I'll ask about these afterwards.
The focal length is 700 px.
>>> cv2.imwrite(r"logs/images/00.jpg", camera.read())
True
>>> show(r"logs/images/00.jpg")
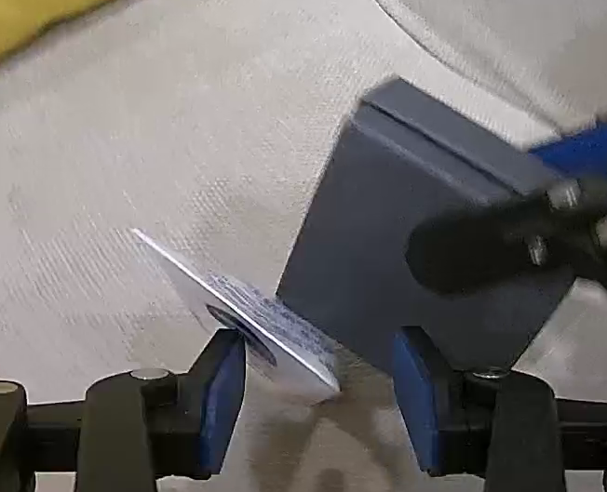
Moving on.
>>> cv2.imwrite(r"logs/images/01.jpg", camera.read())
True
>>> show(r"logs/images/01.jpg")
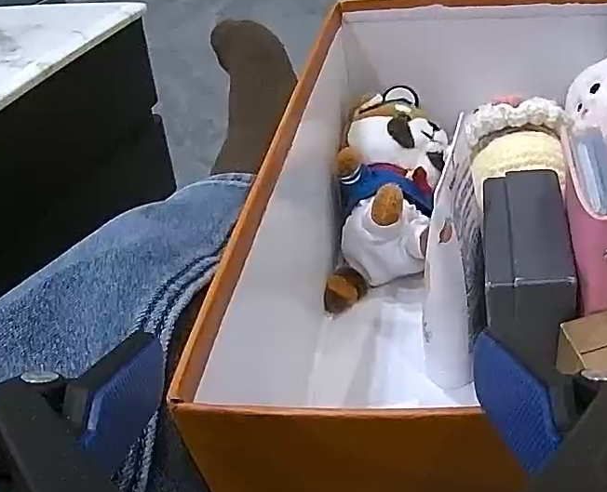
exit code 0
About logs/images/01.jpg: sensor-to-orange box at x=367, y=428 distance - 18 centimetres.
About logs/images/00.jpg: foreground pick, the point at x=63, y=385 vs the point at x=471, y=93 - The point at x=63, y=385.
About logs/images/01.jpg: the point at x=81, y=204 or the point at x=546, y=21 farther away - The point at x=81, y=204.
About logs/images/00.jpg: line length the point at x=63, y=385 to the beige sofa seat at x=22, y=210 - 9 centimetres.
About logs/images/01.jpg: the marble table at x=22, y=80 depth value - 70 centimetres.
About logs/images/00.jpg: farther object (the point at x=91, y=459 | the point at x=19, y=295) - The point at x=19, y=295.
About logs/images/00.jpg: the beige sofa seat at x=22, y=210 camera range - 29 centimetres.
